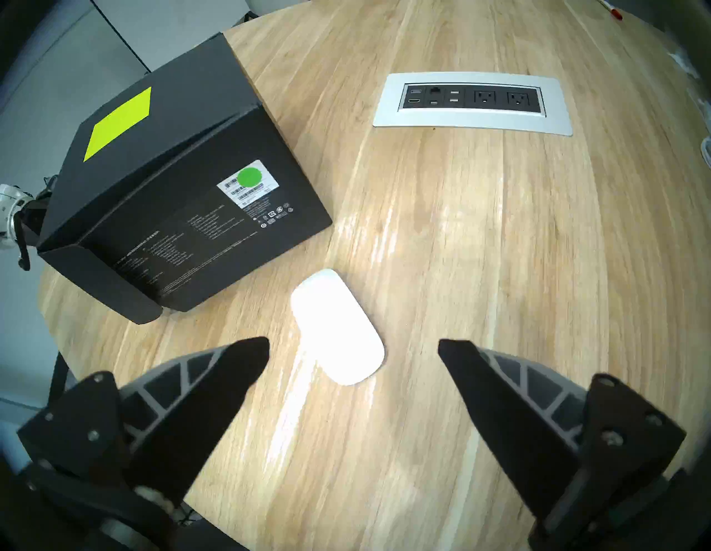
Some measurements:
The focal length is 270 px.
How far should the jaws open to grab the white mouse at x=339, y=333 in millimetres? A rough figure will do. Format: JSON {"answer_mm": 67}
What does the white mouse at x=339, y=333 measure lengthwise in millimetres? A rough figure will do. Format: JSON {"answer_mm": 112}
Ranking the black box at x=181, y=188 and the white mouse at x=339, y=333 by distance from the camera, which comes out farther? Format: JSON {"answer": "white mouse"}
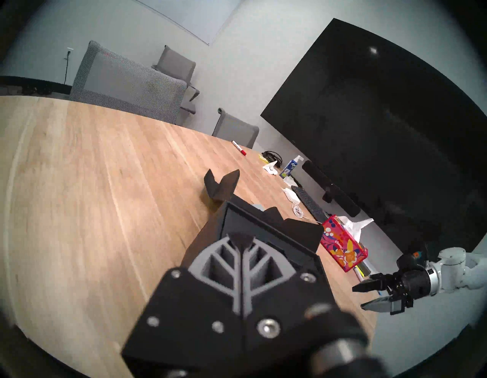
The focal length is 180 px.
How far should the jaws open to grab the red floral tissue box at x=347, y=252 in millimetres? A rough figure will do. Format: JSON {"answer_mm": 120}
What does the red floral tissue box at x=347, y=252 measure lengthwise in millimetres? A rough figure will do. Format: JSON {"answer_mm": 227}
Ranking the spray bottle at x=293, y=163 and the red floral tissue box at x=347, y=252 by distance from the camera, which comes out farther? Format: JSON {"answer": "spray bottle"}
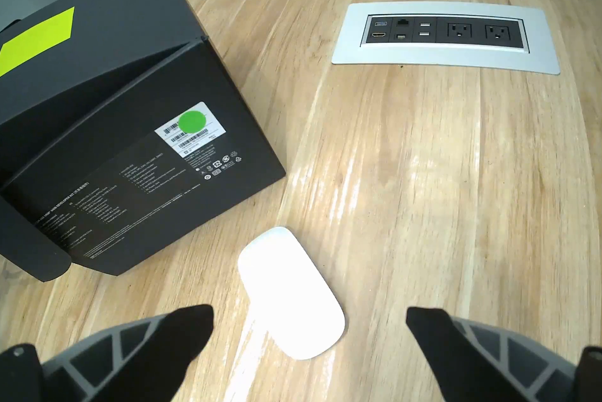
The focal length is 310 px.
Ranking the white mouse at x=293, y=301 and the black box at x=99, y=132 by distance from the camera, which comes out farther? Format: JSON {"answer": "white mouse"}
